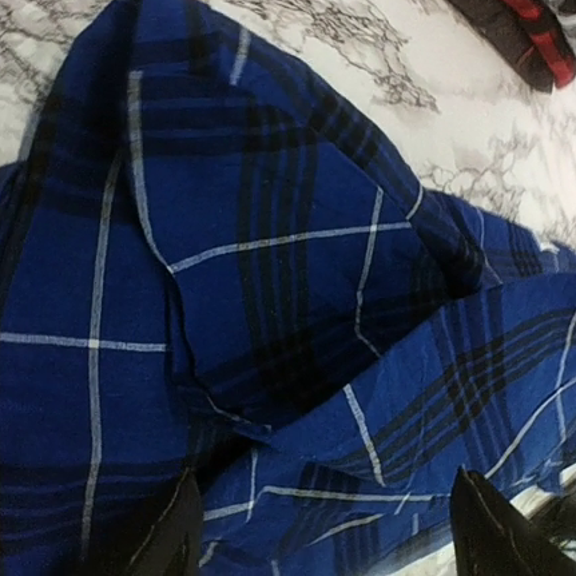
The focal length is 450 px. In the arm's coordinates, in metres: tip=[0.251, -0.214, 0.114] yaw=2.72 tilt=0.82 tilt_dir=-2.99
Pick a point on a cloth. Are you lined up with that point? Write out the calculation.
Cloth: pixel (214, 282)
Where the gripper would land if lowered vertically: (167, 400)
Offset right in the picture ≈ 0.022 m
Offset up in the picture ≈ 0.045 m
Picture right, in the arm's axes = (cos(yaw), sin(yaw)) = (cos(2.72), sin(2.72)) = (-0.912, 0.409)
Picture up, in the arm's axes = (-sin(yaw), cos(yaw)) = (-0.409, -0.912)
Move = offset right × picture right + offset up × picture up = 0.022 × (-0.912, 0.409) + 0.045 × (-0.409, -0.912) = (-0.038, -0.032) m
New position = tip + move = (0.251, -0.214) + (-0.038, -0.032) = (0.213, -0.246) m
Distance to move = √((-0.038)² + (-0.032)²) = 0.050 m
Lined up (within 0.02 m)? 0.050 ≥ 0.02, so no
